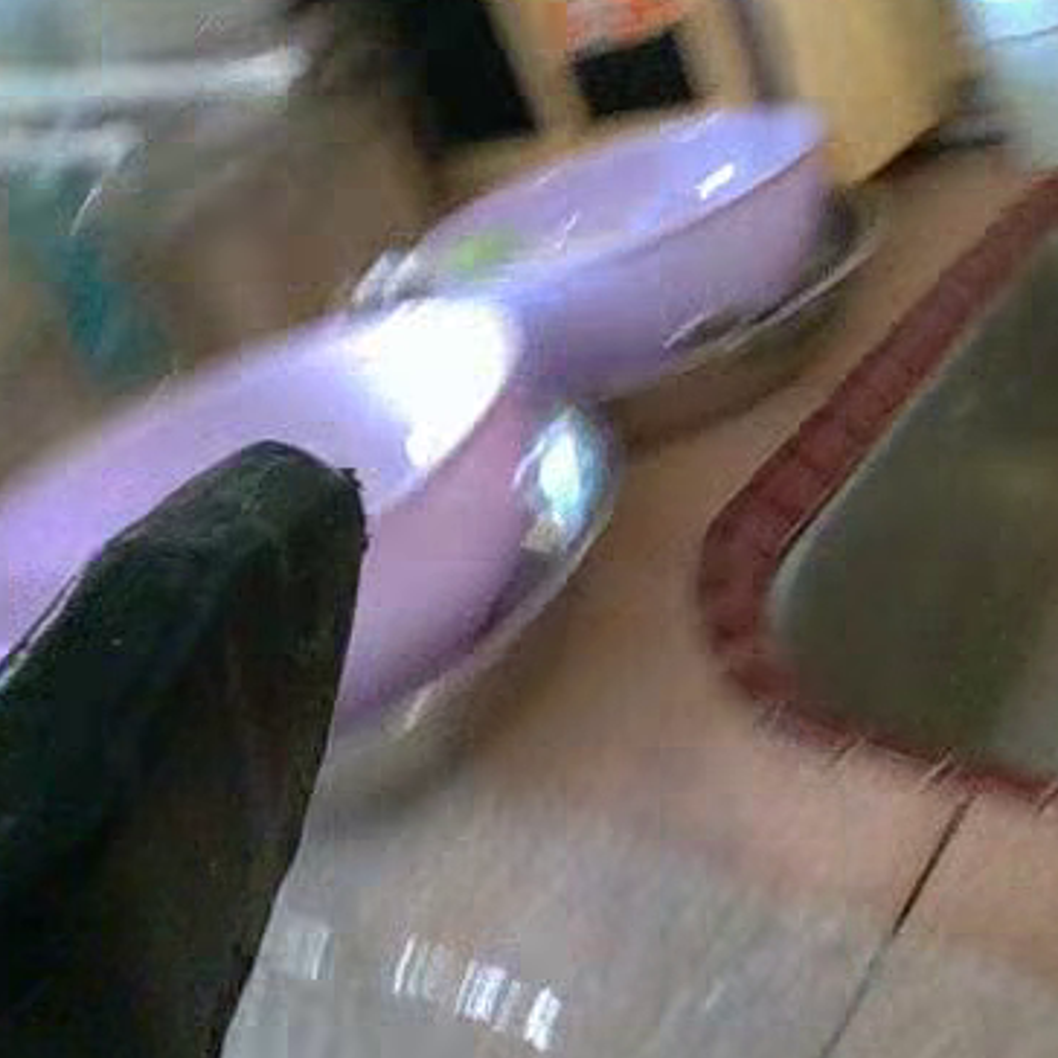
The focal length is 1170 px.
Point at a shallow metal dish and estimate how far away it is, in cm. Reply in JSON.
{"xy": [399, 742], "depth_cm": 23.2}
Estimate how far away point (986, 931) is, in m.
0.176
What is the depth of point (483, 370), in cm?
28.7
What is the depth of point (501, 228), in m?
0.435
